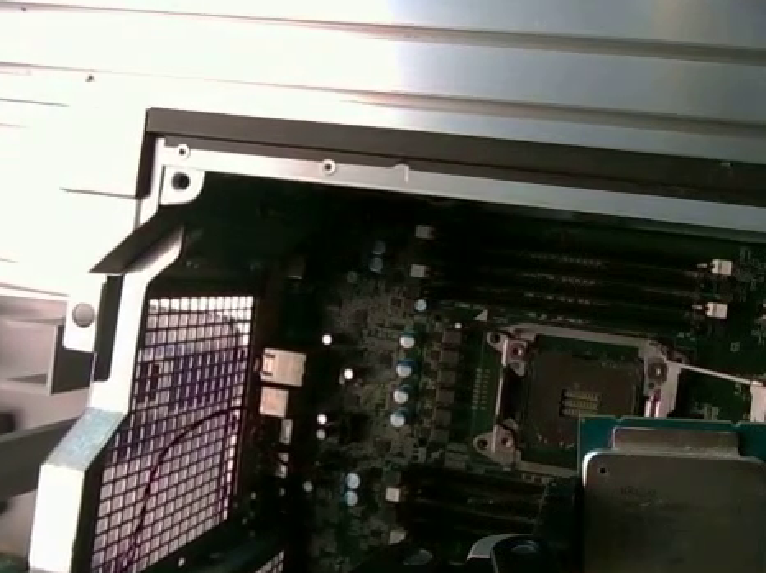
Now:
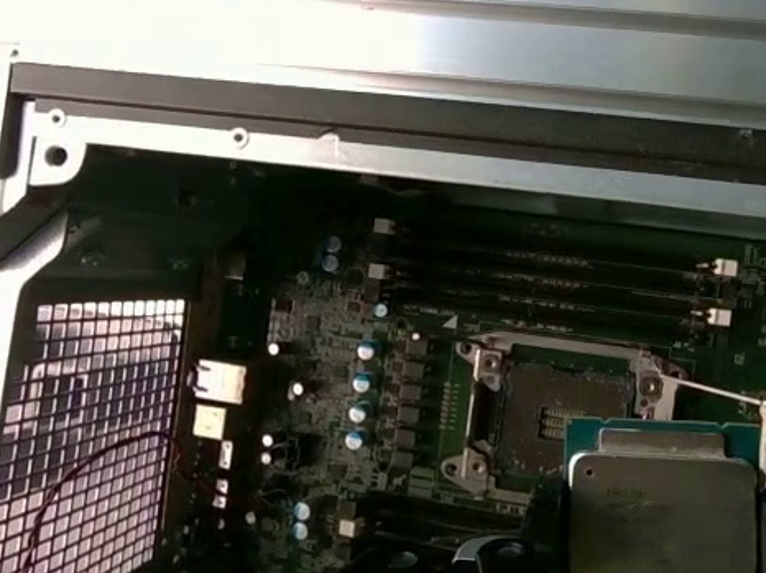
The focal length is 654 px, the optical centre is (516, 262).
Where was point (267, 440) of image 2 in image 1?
[321, 419]
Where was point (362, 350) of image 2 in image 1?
[404, 340]
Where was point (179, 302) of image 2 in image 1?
[249, 299]
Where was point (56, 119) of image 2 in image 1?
[182, 152]
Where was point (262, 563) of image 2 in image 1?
[317, 527]
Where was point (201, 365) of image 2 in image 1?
[266, 353]
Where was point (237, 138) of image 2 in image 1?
[327, 167]
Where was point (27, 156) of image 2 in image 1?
[158, 181]
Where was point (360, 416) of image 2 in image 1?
[403, 397]
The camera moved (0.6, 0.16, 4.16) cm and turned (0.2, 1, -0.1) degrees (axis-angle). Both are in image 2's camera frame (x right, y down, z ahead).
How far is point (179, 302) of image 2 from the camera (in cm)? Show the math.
Same point in image 1: (249, 299)
Lens distortion: small
Corrected for the turn = (249, 299) rotated by (-0.2, -1, 0.1) degrees = (235, 301)
Parallax in x = 235 - 179 = 56 px
Pixels from centre = 235 - 516 = -281 px
Depth = (focal length * move right - pixels from centre * move ahead) / parallax = (654 * 0.6 - (-281) * 4.16) / 56 = (392.4 - (-1168.96)) / 56 = 1561.36 / 56 = 27.9 cm
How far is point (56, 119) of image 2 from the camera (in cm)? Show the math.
Same point in image 1: (182, 152)
Lens distortion: small
Corrected for the turn = (182, 152) rotated by (-0.2, -1, 0.1) degrees = (168, 153)
Parallax in x = 168 - 56 = 112 px
Pixels from centre = 168 - 516 = -348 px
Depth = (focal length * move right - pixels from centre * move ahead) / parallax = (654 * 0.6 - (-348) * 4.16) / 112 = (392.4 - (-1447.68)) / 112 = 1840.08 / 112 = 16.4 cm
